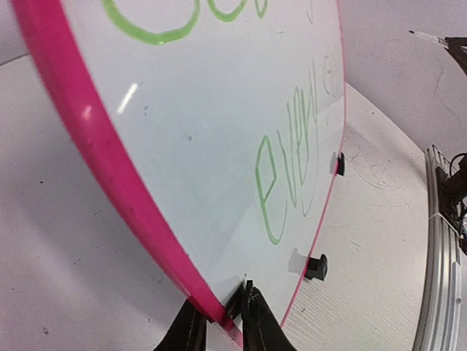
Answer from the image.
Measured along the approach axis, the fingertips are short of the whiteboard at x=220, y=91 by ten millimetres.
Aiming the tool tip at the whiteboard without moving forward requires two millimetres left and seventy-eight millimetres up.
